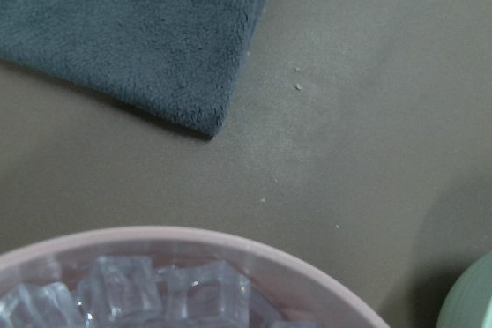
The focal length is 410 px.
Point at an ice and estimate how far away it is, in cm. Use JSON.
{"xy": [208, 295], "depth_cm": 16.4}
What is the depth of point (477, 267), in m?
0.213
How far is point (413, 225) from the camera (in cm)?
24.6
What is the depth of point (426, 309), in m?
0.243
